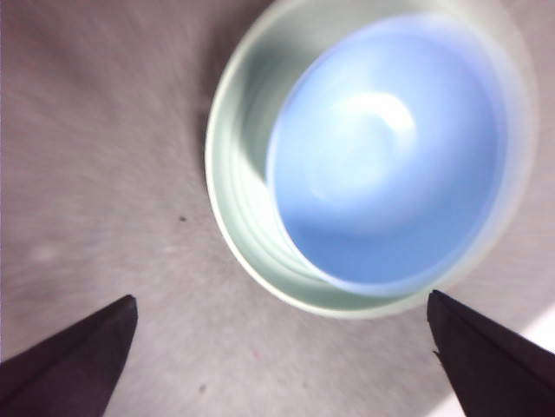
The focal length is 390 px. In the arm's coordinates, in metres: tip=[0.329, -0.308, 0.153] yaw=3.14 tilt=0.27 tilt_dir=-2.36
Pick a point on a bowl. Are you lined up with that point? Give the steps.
Bowl: at (390, 156)
Spot straight below the gripper: (248, 228)
Gap right in the picture ~ 0.092 m
Gap up in the picture ~ 0.040 m
Picture right, in the arm's axes = (cos(yaw), sin(yaw)) = (cos(3.14), sin(3.14)) = (-1.000, 0.002)
Picture up, in the arm's axes = (-sin(yaw), cos(yaw)) = (-0.002, -1.000)
Move = gap right * picture right + gap up * picture up = 0.092 * (-1.000, 0.002) + 0.040 * (-0.002, -1.000) = (-0.092, -0.040) m
Goal = tip + move = (0.329, -0.308) + (-0.092, -0.040) = (0.237, -0.348) m
Distance to move = sqrt((-0.092)**2 + (-0.040)**2) = 0.100 m
Lined up (within 0.02 m)? 0.100 >= 0.02, so no
